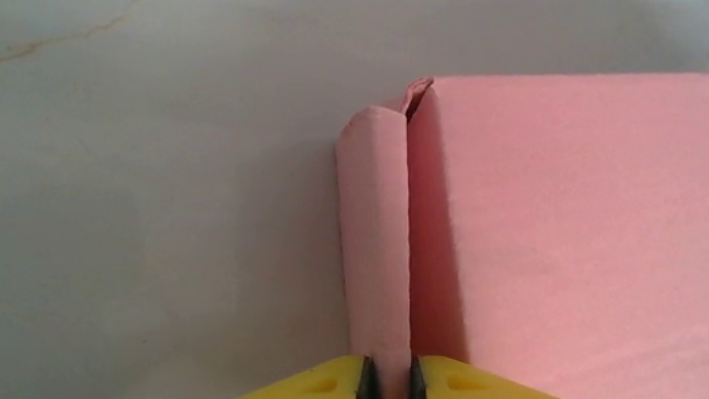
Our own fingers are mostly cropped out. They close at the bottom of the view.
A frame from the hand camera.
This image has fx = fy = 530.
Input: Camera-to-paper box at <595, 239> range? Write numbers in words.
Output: Eleven centimetres.
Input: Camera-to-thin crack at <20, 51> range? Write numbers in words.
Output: Nine centimetres.
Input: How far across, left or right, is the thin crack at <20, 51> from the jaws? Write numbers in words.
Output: Seven centimetres to the left.
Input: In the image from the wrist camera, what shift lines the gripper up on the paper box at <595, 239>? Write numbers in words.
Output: Four centimetres to the right, then one centimetre up.
